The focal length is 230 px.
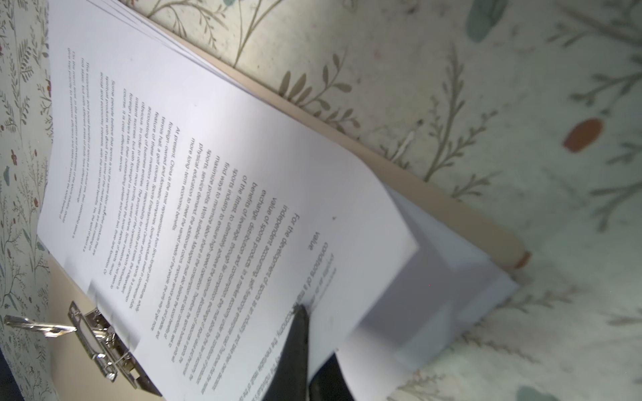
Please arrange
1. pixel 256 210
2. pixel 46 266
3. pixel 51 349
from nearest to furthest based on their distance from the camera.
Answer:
pixel 256 210 < pixel 46 266 < pixel 51 349

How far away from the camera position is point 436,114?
0.074m

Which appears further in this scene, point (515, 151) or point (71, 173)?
point (71, 173)

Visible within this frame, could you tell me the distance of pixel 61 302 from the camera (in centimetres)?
26.0

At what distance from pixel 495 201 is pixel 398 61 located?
5.3 centimetres

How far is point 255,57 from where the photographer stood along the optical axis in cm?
9.9

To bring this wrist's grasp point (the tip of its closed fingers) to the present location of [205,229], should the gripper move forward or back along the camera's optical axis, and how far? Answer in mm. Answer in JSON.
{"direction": "forward", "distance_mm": 32}

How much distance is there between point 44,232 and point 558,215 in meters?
0.381

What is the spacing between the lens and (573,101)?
60 mm

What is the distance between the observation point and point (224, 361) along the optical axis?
0.439 ft

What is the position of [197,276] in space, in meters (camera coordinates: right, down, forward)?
(-0.068, 0.046, 0.135)

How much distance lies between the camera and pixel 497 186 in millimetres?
70

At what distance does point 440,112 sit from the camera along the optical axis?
7.3 centimetres

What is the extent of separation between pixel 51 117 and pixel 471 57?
1.016ft

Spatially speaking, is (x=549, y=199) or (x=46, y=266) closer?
(x=549, y=199)

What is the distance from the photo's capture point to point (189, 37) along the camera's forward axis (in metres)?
0.114

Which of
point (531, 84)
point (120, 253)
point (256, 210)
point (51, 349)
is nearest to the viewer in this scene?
point (531, 84)

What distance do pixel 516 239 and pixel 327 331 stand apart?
0.251 feet

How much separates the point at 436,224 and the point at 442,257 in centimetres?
1.1

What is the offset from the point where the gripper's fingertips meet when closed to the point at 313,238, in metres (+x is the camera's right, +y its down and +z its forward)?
(0.002, -0.033, 0.004)

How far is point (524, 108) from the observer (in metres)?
0.064

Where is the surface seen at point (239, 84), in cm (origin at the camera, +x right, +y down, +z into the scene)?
(-3.2, -4.8, 10.3)

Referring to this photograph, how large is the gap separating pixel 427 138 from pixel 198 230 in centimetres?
12.2

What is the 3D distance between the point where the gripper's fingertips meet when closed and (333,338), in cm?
1.4

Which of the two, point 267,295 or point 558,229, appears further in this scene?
point 267,295

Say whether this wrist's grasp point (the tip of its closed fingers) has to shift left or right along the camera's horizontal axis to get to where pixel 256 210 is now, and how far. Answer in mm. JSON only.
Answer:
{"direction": "left", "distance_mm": 25}

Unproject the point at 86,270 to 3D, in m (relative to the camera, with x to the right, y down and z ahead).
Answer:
(-0.194, 0.061, 0.195)
